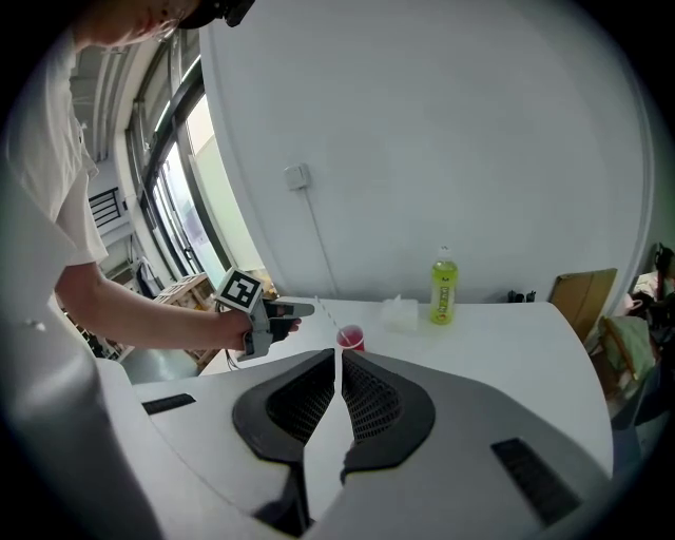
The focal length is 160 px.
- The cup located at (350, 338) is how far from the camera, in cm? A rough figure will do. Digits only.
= 38
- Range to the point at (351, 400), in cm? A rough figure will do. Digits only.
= 8
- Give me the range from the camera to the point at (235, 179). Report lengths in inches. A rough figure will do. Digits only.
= 24
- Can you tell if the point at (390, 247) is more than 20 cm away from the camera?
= yes
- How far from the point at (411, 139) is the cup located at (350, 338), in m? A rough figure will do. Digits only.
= 0.59
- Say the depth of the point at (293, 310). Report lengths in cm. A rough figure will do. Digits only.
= 31
